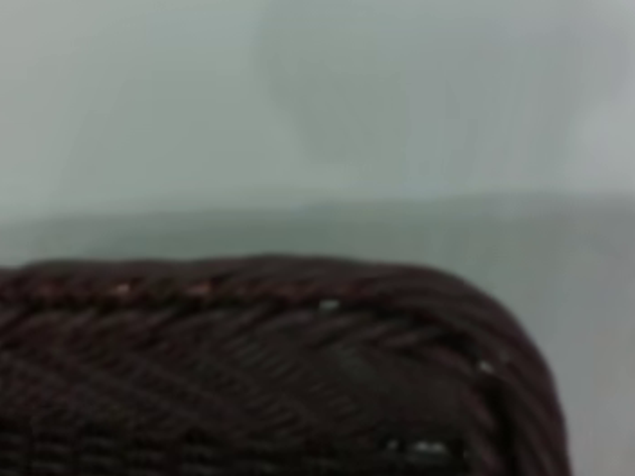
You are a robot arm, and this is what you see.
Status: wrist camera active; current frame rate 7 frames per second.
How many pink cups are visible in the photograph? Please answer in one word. Zero
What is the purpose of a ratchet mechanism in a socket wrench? It allows the handle to swing back without turning the fastener in the reverse direction.
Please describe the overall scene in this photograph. A dark brown woven object with a rounded corner and a braided rim occupies the lower part of the view. Behind it is a plain, pale grey-green background with soft shadows. The image is somewhat blurry.
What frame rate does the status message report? The reported frame rate is 7 frames per second.
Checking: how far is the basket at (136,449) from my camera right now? ~14.2 inches
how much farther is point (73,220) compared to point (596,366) ~2.5 inches
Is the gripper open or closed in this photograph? No gripper is visible.
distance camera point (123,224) ~15.1 inches
